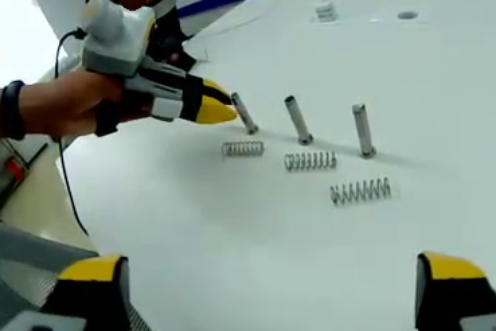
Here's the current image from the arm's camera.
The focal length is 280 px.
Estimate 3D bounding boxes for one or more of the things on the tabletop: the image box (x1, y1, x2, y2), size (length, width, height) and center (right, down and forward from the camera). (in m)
1. metal rod: [352, 104, 375, 159], [0.012, 0.007, 0.055], [0.103, -0.026, 0.235] m

